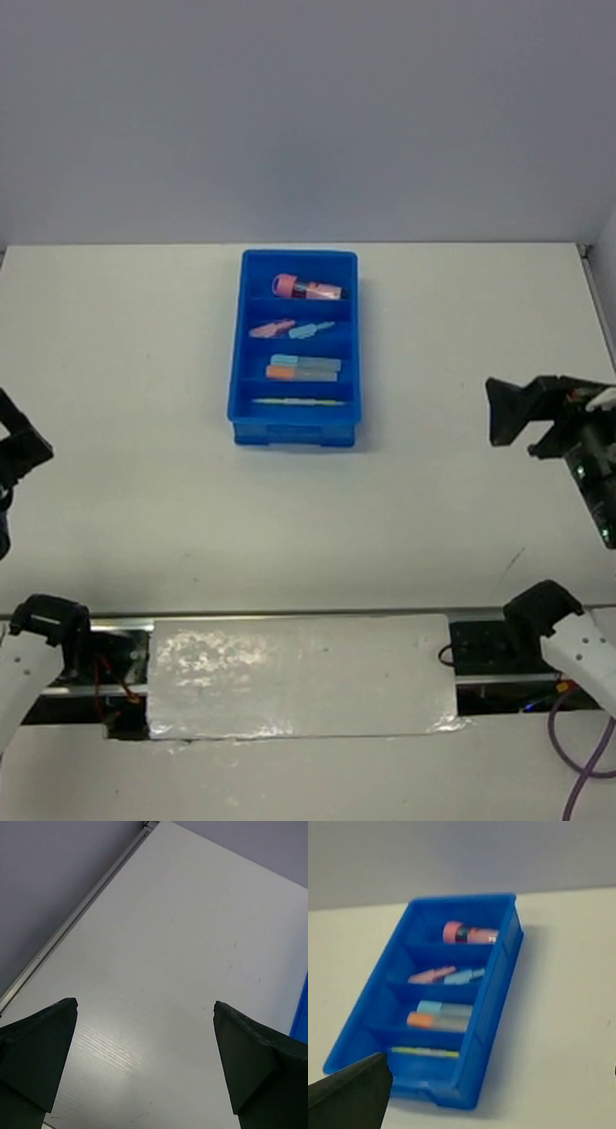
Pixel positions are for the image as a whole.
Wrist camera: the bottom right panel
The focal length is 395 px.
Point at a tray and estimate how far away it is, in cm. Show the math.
Position in the image: (494, 1016)
Endpoints: (372, 973), (502, 1009)
Apparent size = √((502 - 372)² + (1009 - 973)²) = 135 px
True size ≈ 20.4 cm
Distance = focal length × true size / apparent size = 395 × 20.4 / 135 = 59.7 cm
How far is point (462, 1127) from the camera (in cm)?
50.6
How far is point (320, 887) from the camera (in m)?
0.864
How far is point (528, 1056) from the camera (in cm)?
54.4
